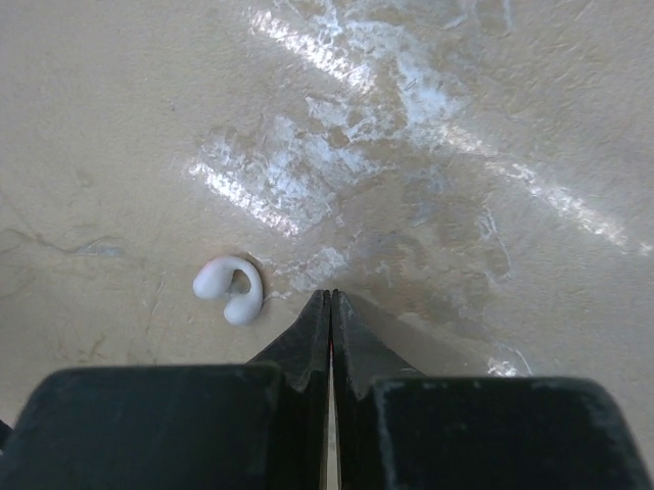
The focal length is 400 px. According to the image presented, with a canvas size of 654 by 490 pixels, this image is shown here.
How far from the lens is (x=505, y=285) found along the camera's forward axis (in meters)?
0.138

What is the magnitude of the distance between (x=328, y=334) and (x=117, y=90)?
0.453ft

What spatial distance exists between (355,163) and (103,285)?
0.414ft

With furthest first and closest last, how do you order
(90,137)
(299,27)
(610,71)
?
(90,137) > (299,27) > (610,71)

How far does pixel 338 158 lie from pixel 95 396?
12.4 cm

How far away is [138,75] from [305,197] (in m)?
0.085

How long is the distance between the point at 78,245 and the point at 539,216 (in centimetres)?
19.0

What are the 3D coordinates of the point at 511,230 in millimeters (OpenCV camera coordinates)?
(60, -7, 135)

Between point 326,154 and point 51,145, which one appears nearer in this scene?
point 326,154

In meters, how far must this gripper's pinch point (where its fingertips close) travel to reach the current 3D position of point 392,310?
0.023

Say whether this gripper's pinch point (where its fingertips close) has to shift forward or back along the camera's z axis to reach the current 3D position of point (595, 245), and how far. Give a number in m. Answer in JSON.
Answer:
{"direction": "back", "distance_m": 0.020}

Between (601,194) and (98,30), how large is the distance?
0.198 meters

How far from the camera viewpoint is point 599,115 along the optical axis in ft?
0.407

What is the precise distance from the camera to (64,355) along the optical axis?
192 mm

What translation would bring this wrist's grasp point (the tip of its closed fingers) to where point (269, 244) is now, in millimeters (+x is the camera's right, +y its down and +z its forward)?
(-24, -21, 8)

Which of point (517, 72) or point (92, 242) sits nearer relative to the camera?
point (517, 72)

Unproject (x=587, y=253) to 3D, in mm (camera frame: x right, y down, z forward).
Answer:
(83, 1, 131)

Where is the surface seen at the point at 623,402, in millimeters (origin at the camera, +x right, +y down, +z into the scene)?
(98, 52, 135)

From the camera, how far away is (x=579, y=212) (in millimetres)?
129

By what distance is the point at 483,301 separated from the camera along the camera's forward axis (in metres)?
0.141

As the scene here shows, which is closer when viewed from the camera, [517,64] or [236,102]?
[517,64]

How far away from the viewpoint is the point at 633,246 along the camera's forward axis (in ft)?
0.417

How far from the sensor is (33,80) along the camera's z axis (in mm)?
172

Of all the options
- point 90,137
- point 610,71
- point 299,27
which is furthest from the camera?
point 90,137

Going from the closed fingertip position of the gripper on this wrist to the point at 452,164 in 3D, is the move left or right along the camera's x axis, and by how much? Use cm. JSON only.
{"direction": "right", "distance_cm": 4.1}

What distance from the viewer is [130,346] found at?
0.182 m

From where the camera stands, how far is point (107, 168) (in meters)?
0.170
